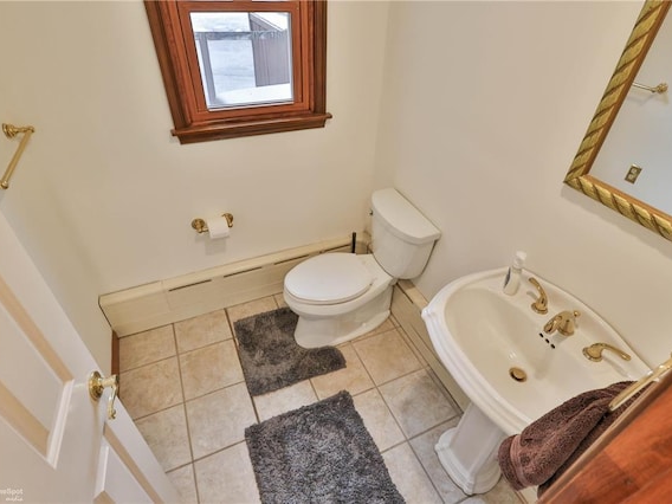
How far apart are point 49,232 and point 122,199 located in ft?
1.08

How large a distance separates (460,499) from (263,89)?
189 centimetres

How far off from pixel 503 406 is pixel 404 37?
1.46 meters

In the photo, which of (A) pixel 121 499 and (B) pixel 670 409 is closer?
(B) pixel 670 409

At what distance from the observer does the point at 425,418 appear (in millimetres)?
1710

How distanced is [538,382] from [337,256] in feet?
3.70

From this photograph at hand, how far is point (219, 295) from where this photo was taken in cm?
217

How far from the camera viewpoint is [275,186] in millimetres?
1981

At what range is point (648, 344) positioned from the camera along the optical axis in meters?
1.00

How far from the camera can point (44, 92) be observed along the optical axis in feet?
4.57

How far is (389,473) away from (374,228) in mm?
1075

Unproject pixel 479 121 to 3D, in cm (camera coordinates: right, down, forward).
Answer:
(51, -46, 135)

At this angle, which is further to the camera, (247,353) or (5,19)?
(247,353)

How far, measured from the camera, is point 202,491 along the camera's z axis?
4.88ft

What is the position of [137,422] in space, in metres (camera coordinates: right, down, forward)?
(-0.85, 0.73, 1.68)

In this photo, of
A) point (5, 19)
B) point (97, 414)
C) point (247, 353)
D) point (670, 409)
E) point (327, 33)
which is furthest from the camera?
point (247, 353)

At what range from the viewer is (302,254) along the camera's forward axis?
2249mm

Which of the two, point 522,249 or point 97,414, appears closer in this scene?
point 97,414

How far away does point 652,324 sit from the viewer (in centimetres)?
97

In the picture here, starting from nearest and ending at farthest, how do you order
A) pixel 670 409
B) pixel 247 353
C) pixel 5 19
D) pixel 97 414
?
pixel 670 409 < pixel 97 414 < pixel 5 19 < pixel 247 353

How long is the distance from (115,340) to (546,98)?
84.5 inches

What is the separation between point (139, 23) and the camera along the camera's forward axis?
4.53 ft

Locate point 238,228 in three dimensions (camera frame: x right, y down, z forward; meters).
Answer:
(-0.51, -0.12, 2.04)
